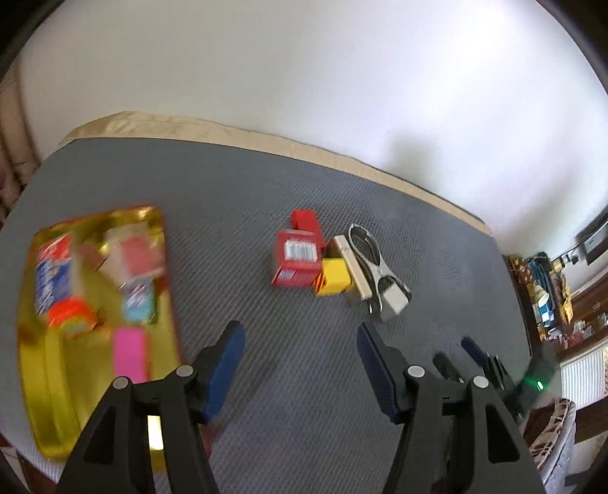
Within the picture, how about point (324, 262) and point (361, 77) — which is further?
point (361, 77)

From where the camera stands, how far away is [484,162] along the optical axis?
17.12 inches

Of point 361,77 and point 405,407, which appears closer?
point 405,407

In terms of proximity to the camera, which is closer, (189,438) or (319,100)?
(189,438)

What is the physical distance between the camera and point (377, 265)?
299 mm

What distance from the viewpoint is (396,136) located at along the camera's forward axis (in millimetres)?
414

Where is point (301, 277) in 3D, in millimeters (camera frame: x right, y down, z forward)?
(1, 17, 246)

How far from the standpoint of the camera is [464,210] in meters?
0.603

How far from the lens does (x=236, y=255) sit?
0.266m

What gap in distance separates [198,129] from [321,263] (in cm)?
34.8

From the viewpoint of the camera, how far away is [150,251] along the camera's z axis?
195 millimetres

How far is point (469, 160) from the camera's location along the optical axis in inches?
17.41

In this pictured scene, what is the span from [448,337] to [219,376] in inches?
14.49

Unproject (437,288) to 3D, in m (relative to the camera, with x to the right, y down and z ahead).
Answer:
(0.238, 0.048, 0.355)

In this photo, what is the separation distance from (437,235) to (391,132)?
239mm

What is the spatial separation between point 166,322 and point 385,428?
0.272m

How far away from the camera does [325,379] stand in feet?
0.740
